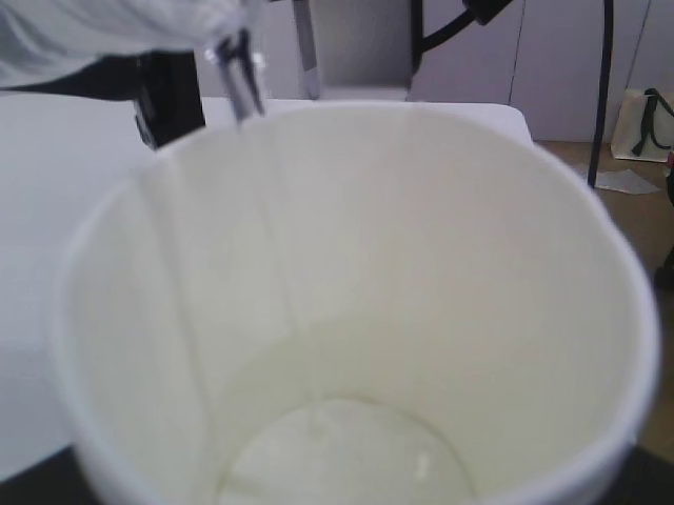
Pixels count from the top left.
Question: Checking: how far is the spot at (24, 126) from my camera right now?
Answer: The depth of the spot at (24, 126) is 52 cm.

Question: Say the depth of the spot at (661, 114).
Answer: The spot at (661, 114) appears at a camera distance of 170 cm.

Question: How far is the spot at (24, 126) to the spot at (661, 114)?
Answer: The distance from the spot at (24, 126) to the spot at (661, 114) is 183 cm.

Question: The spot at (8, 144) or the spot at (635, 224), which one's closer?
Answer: Between the spot at (8, 144) and the spot at (635, 224), the nearer to the camera turns out to be the spot at (8, 144).

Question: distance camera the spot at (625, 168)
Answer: Along the camera's viewing axis, the spot at (625, 168) is 179 cm out.

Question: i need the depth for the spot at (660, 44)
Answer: The camera's distance to the spot at (660, 44) comes out to 161 cm.

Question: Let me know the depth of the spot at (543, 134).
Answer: The estimated depth of the spot at (543, 134) from the camera is 176 cm.

